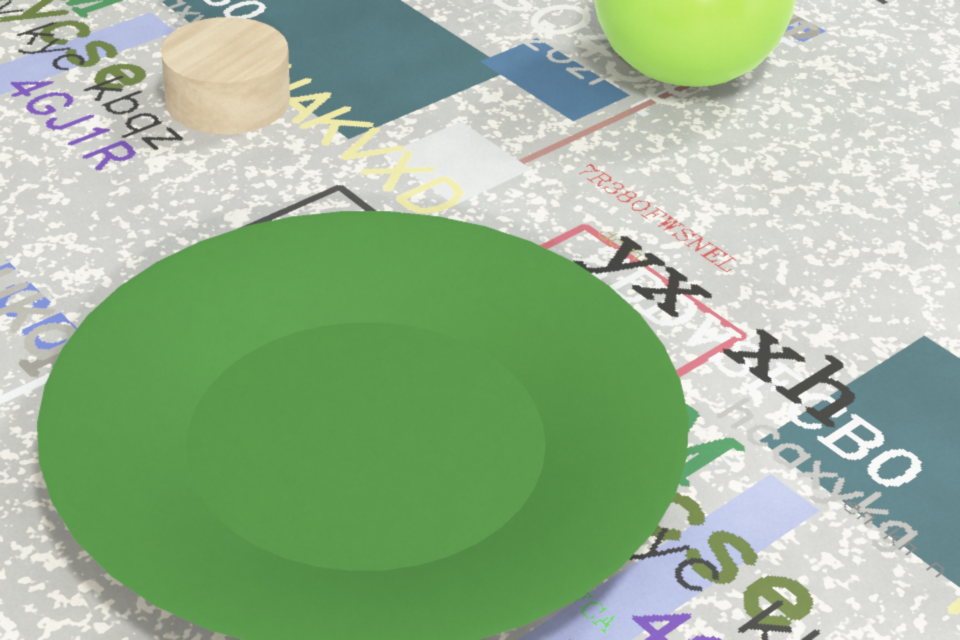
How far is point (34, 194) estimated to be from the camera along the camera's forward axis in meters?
0.550

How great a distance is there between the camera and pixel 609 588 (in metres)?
0.432

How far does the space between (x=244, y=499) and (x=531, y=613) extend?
0.087 meters

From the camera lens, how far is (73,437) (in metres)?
0.444

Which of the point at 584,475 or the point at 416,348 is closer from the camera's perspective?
the point at 584,475

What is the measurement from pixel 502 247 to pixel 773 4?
14.3 centimetres

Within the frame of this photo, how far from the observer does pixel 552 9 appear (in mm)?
654

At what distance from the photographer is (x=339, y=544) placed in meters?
0.434

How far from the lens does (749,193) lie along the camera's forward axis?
56.6 cm

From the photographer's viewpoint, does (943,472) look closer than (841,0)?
Yes

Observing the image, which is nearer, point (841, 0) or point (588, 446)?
point (588, 446)

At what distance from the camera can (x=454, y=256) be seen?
51.2 centimetres

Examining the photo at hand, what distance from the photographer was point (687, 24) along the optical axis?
22.62 inches

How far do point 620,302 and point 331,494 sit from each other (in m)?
0.104

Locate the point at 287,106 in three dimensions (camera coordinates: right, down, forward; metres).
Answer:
(-0.066, -0.073, 0.594)

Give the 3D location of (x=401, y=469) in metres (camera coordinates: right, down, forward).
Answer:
(-0.021, 0.039, 0.456)

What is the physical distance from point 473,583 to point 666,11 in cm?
23.8
